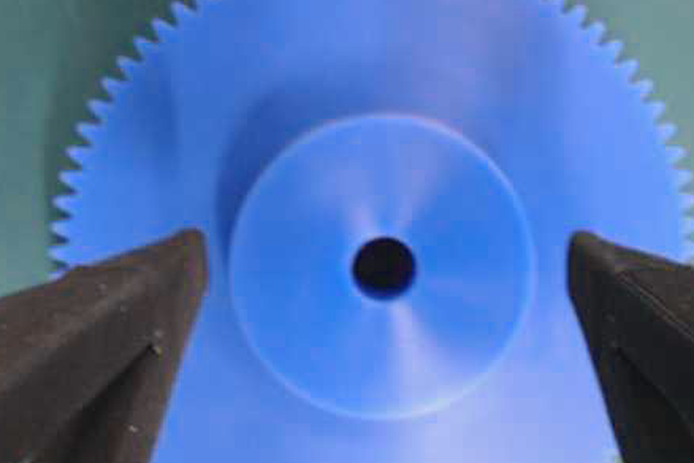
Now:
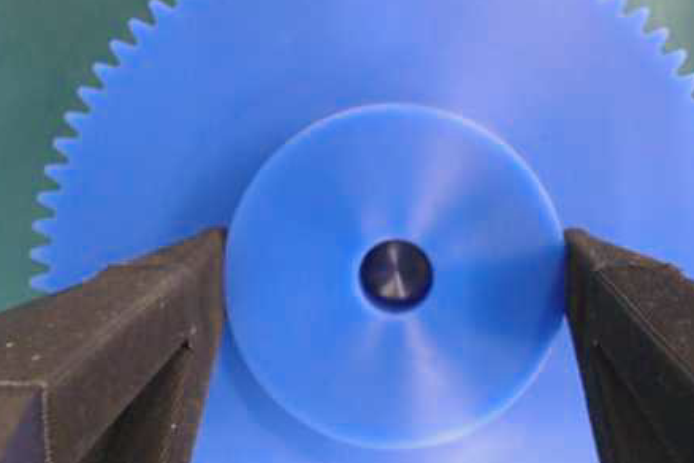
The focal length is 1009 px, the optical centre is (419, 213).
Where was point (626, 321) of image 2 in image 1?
on the gripper
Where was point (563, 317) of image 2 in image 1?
moved
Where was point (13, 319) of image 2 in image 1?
on the gripper
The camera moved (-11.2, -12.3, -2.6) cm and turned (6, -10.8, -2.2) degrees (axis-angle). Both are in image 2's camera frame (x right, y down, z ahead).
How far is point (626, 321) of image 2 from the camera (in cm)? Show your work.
In image 1: it moves with the camera, so can't triangulate
Estimated depth: about 12.6 cm
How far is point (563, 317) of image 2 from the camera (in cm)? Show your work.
In image 1: it moved, so can't triangulate
Estimated depth: about 15.9 cm
